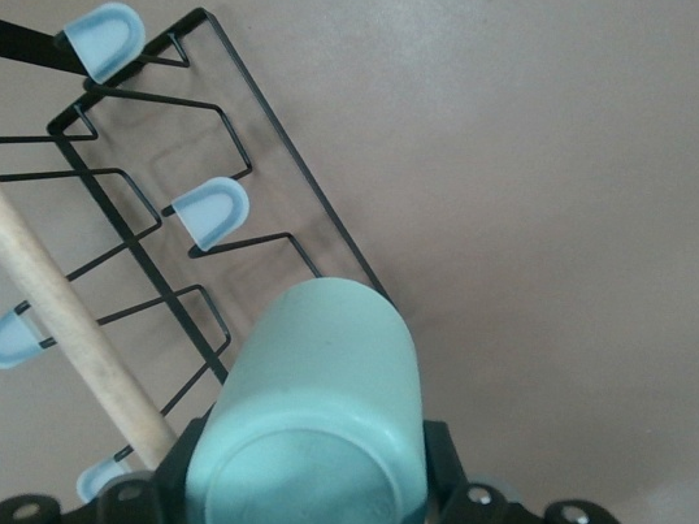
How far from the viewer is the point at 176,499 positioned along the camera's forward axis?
12.2 centimetres

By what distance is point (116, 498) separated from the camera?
0.363 feet

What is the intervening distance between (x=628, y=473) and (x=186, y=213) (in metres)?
0.34

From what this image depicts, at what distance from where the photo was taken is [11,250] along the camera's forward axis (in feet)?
0.49

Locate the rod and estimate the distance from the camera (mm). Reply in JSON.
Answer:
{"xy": [39, 299], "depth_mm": 150}

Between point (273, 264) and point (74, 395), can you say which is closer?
point (273, 264)

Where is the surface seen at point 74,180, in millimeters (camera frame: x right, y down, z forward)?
(-187, -56, 343)

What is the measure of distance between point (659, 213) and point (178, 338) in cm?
32.5

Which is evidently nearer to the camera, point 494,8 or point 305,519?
point 305,519

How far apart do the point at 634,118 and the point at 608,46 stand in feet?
0.14

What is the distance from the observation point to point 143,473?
0.12m

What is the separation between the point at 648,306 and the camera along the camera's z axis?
31.1 centimetres

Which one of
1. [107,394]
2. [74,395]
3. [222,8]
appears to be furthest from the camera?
[74,395]

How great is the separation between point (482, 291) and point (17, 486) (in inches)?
15.80

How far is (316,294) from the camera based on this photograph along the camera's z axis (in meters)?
0.17

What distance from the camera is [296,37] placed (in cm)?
30.3

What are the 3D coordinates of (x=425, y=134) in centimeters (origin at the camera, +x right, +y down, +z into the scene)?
(4.6, -7.8, 30.6)

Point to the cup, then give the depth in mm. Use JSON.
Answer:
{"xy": [312, 436], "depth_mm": 105}

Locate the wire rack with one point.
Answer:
(196,207)

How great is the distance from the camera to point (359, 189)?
0.32 metres
